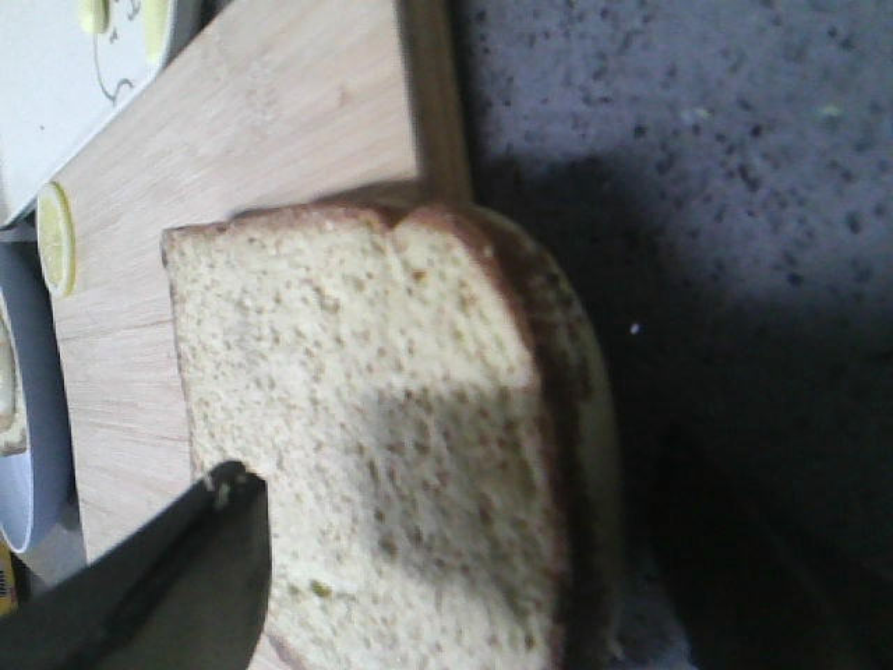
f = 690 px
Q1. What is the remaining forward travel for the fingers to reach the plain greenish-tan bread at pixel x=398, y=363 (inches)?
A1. 0.8

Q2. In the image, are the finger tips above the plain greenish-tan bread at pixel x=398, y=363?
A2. no

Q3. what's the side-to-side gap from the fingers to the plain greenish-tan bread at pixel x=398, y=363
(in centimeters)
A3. left by 1.1

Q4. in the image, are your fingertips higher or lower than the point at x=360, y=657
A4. higher

